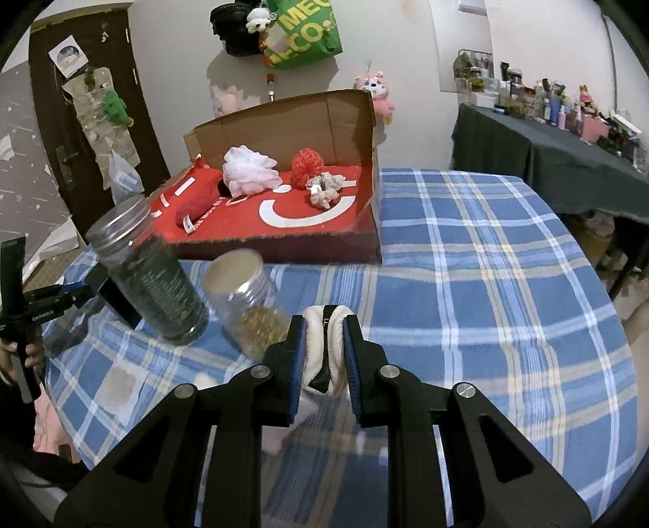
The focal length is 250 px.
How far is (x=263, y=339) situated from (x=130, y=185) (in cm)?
142.5

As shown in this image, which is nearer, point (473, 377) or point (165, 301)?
point (473, 377)

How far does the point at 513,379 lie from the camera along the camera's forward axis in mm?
116

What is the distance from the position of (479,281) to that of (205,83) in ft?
5.080

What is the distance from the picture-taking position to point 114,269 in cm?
13.4

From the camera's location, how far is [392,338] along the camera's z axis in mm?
168

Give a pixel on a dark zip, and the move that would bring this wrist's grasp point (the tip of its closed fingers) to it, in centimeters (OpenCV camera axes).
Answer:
[326, 349], offset (0.1, 0.8, -1.0)

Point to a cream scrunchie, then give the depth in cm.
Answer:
(323, 188), 32.4 cm

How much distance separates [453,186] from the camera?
328 mm

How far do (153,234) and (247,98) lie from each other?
129.0 centimetres

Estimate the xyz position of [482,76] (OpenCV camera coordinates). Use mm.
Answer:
(757, -864, 758)

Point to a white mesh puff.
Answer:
(248, 168)

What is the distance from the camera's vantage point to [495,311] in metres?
0.164

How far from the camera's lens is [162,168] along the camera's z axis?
4.676 feet

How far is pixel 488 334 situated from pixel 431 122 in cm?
119.8

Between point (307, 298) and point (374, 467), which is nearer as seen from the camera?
point (374, 467)

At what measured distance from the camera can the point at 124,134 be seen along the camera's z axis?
39.98 inches

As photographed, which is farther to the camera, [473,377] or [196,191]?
[196,191]

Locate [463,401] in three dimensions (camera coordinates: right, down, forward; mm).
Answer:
(43, 43, 58)

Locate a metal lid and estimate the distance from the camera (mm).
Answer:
(119, 219), 122 mm

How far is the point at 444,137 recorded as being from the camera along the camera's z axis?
1.043 meters
